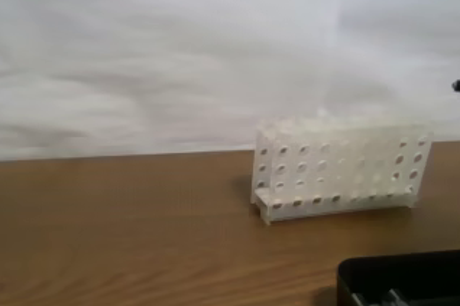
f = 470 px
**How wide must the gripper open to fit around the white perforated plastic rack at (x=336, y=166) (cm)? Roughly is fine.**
10 centimetres

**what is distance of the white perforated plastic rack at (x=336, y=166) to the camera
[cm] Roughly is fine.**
47 centimetres

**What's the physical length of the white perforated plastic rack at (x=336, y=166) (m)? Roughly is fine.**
0.18 metres

